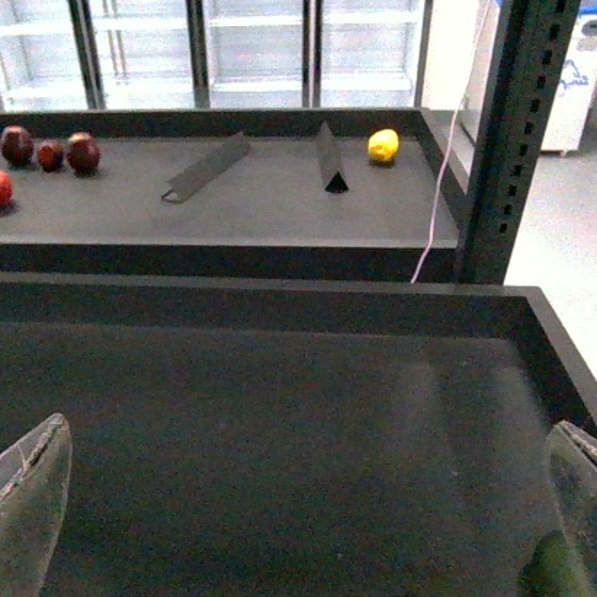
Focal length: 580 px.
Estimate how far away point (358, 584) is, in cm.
49.2
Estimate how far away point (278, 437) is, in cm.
63.8
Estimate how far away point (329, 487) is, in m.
0.581
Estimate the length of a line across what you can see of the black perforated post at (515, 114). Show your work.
Real span ≈ 7.2 cm
Opposite edges: (485, 106), (546, 123)
Span in pixels = √((546 − 485)² + (123 − 106)²) = 63 px
